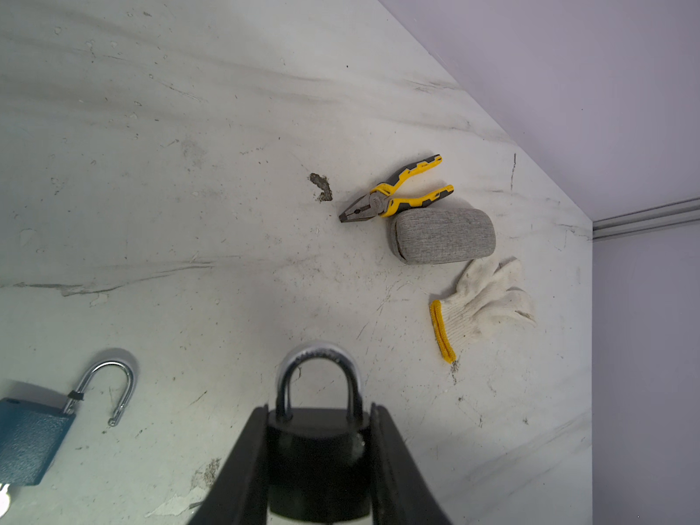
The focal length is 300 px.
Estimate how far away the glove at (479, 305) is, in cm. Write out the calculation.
Actual size ≈ 8.7 cm
Edge pixels: (464, 271), (492, 334)
Size in pixels = √((492 - 464)² + (334 - 271)²) = 69 px
Distance = focal length × actual size / size in pixels = 300 × 8.7 / 69 = 37.8 cm
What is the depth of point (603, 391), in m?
0.527
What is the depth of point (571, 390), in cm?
47.5
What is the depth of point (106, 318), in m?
0.201
